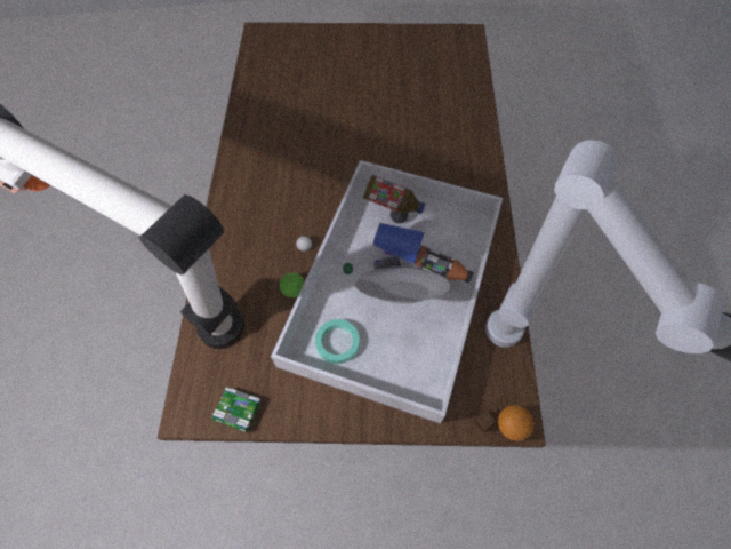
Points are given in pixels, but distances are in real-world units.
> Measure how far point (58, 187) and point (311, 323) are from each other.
609 mm.
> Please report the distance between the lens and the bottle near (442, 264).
1217 mm.
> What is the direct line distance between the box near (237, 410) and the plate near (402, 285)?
475 mm.
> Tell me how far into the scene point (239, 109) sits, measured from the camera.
1582 mm.
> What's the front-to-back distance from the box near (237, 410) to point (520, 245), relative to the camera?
1337 mm.
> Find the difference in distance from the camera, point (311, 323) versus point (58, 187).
399 mm.
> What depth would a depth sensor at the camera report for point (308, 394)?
1147 mm.
